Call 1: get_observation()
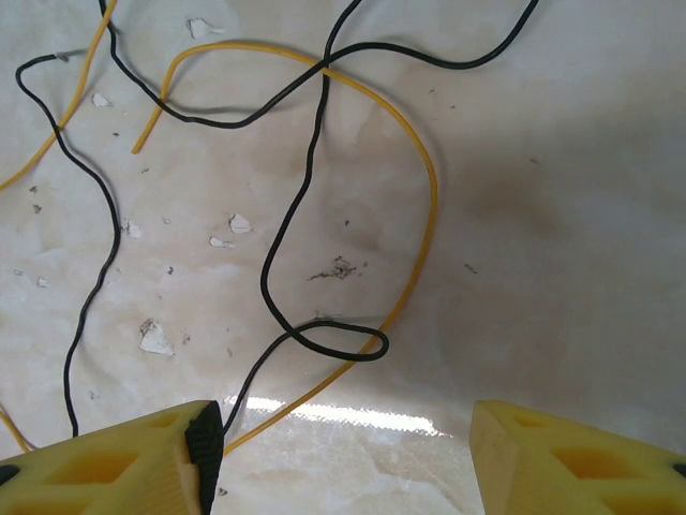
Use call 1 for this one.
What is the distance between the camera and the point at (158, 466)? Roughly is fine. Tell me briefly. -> Roughly 7 cm.
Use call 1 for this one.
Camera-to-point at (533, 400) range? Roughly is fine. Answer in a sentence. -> That's 12 cm.
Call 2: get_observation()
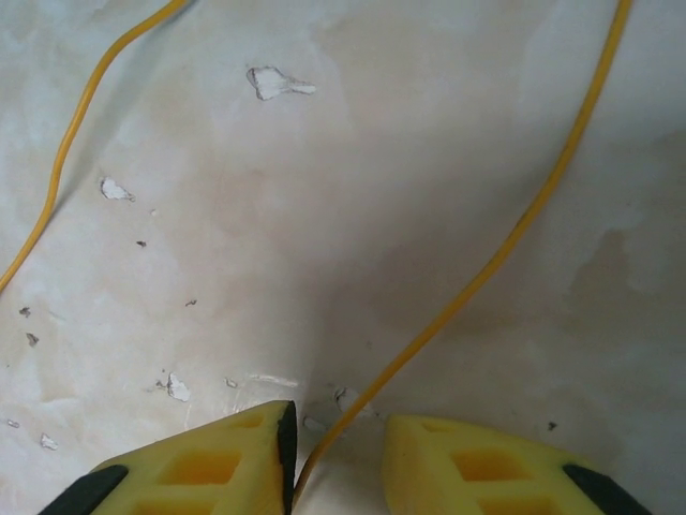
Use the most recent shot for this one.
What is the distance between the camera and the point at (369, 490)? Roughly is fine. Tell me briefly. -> Somewhere near 9 cm.
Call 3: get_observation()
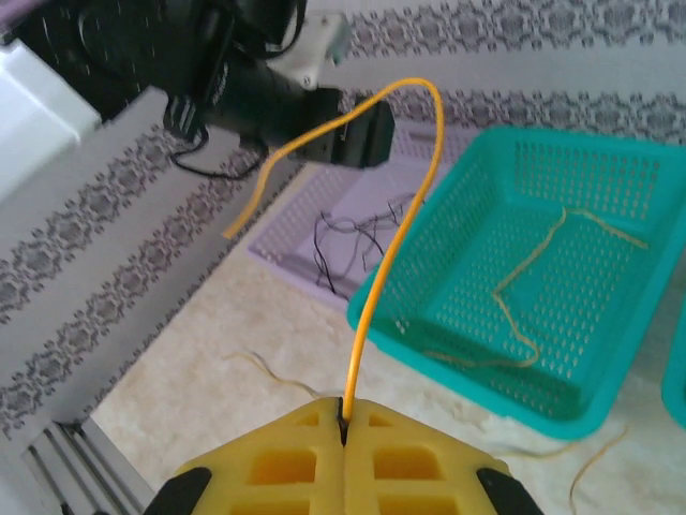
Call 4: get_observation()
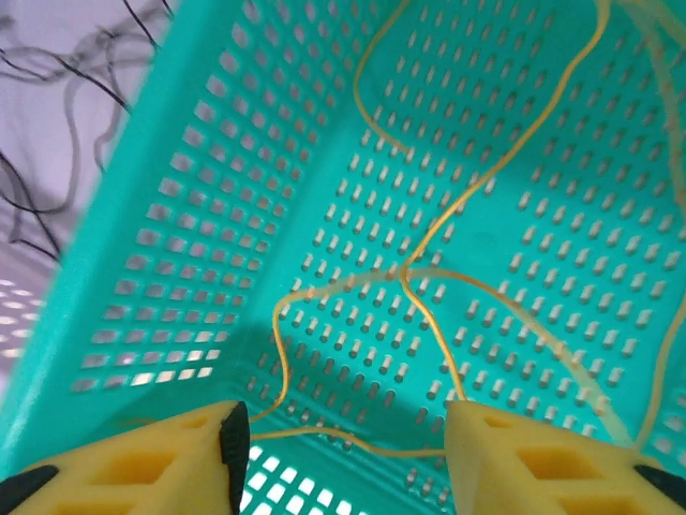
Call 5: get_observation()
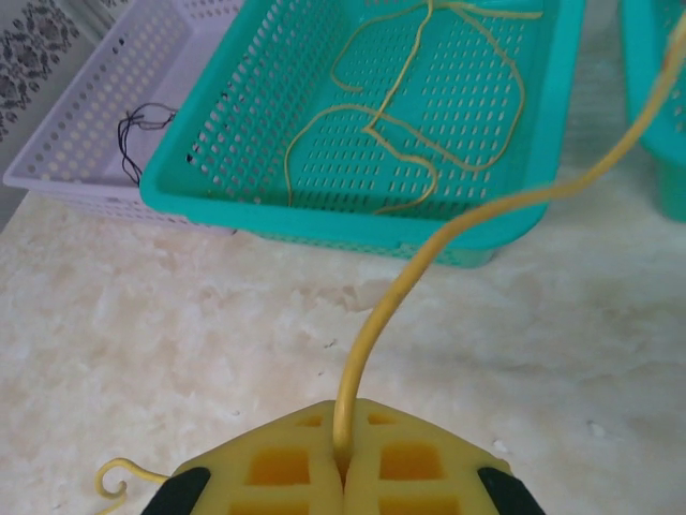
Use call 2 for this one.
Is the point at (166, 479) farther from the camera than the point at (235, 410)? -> nope
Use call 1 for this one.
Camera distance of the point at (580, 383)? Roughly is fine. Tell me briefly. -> Approximately 11 cm.
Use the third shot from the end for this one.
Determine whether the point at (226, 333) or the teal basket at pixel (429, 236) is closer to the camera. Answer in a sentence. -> The teal basket at pixel (429, 236) is closest.
